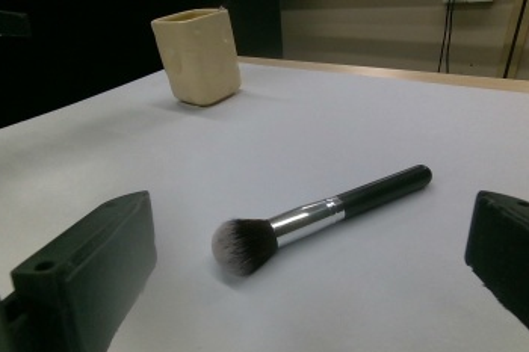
In a Ken Burns effect going from the cup to the silver ferrule, does the view drift left or right?

Right

In OpenGL-style texture coordinates with v = 0 at the bottom of the image, which has the greater v, the handle or the cup?

The cup

If this photo were flipped top to bottom, would the silver ferrule appear to the right or left of the cup?

Right

Say the handle is blown rightward. Does it drift toward the middle or the edge of the image?

The edge

To look directly at the handle, should a person facing the camera head-on turn left or right?

Left

In a depth image where larger numbers mean farther from the camera, which would have the smaller value, the cup or the handle?

The handle

